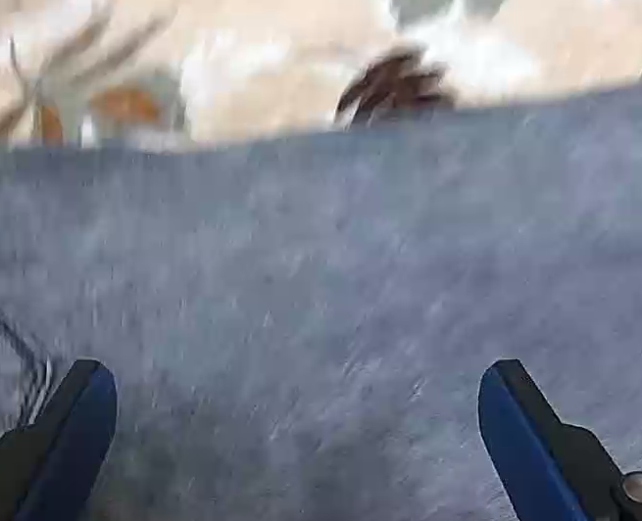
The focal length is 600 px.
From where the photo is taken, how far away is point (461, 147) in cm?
23.6

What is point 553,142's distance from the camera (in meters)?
0.231

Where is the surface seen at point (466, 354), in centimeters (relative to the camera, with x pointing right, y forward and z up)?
(4.8, 19.3, -3.1)

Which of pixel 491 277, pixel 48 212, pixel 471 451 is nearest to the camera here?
pixel 471 451

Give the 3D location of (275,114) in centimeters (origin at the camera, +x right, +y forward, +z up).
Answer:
(-2.1, 28.2, 7.0)

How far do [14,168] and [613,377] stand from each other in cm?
26.1

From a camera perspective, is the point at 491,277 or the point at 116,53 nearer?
the point at 491,277

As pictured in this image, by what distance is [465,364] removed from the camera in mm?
192

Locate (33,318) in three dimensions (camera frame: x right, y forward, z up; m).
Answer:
(-0.109, 0.211, -0.024)

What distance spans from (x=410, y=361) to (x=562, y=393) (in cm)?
5.3

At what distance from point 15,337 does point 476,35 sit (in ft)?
0.860

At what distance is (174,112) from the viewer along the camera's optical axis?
29.2cm

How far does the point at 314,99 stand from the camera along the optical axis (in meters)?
0.283

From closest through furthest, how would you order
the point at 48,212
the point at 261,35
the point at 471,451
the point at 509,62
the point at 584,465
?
the point at 584,465
the point at 471,451
the point at 48,212
the point at 509,62
the point at 261,35

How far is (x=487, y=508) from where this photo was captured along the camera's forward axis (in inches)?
6.80

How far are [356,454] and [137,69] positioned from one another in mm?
240

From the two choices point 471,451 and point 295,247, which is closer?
point 471,451

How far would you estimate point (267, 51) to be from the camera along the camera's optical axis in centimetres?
30.6

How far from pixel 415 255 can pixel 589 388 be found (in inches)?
3.04

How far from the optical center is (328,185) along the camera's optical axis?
9.14 inches

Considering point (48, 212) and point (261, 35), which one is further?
point (261, 35)

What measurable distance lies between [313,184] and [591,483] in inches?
6.85

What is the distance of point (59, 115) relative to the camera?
302 millimetres
